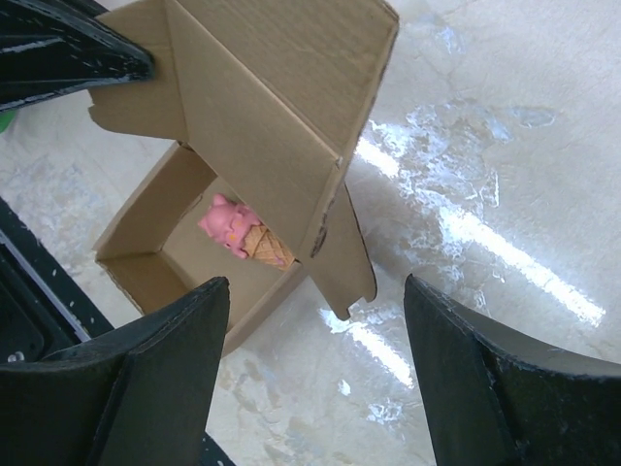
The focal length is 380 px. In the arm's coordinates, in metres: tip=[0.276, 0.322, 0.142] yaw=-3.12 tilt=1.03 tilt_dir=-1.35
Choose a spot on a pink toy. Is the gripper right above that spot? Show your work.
Pink toy: at (229, 220)
Spot straight below the gripper: (371, 285)
Gap right in the picture ≈ -0.090 m
Gap up in the picture ≈ 0.043 m
Picture right, in the arm's axes = (cos(yaw), sin(yaw)) = (cos(-3.12), sin(-3.12)) = (-1.000, -0.022)
Picture up, in the arm's axes = (-sin(yaw), cos(yaw)) = (0.022, -1.000)
Move = gap right × picture right + gap up × picture up = -0.090 × (-1.000, -0.022) + 0.043 × (0.022, -1.000) = (0.091, -0.041) m
New position = tip + move = (0.276, 0.322) + (0.091, -0.041) = (0.367, 0.281) m
Distance to move = √(0.091² + (-0.041)²) = 0.100 m
Lined up (within 0.02 m)? 0.100 ≥ 0.02, so no
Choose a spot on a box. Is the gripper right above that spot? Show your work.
Box: at (264, 86)
Spot straight below the gripper: (371, 285)
Gap right in the picture ≈ -0.008 m
Gap up in the picture ≈ 0.067 m
Picture right, in the arm's axes = (cos(yaw), sin(yaw)) = (cos(-3.12), sin(-3.12)) = (-1.000, -0.022)
Picture up, in the arm's axes = (-sin(yaw), cos(yaw)) = (0.022, -1.000)
Move = gap right × picture right + gap up × picture up = -0.008 × (-1.000, -0.022) + 0.067 × (0.022, -1.000) = (0.009, -0.067) m
New position = tip + move = (0.276, 0.322) + (0.009, -0.067) = (0.285, 0.255) m
Distance to move = √(0.009² + (-0.067)²) = 0.068 m
Lined up (within 0.02 m)? 0.068 ≥ 0.02, so no
